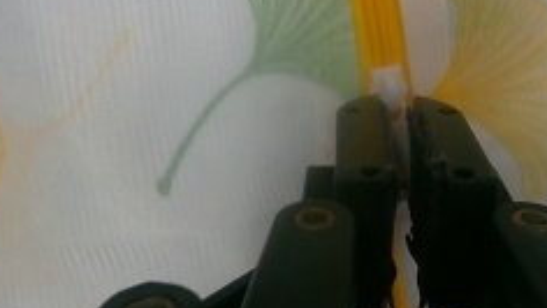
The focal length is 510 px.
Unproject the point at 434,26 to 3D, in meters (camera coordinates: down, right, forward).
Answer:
(-0.025, 0.031, 0.094)

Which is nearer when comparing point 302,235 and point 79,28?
point 302,235

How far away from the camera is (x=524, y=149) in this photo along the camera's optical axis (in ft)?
0.36

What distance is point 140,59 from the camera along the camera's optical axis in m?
0.11

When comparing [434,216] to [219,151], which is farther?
[219,151]

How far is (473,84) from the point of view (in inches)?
4.00

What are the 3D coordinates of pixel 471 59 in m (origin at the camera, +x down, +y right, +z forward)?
(-0.021, 0.044, 0.106)

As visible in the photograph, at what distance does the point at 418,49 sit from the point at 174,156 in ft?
0.19

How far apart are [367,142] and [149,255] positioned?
6.0 cm

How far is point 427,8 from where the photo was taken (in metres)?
0.09

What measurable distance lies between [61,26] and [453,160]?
8.6 cm

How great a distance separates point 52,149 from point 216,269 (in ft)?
0.15

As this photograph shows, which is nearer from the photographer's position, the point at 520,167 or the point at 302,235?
the point at 302,235

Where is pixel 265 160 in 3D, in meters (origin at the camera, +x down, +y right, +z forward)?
(0.001, -0.001, 0.098)

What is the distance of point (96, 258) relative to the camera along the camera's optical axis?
0.392 feet

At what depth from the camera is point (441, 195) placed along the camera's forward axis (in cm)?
7.2

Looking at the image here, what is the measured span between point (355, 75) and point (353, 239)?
4.0cm

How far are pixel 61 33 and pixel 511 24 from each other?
0.328 feet

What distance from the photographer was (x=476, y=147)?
7.7 centimetres

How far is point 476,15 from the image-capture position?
0.359ft

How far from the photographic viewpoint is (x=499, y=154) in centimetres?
10.4
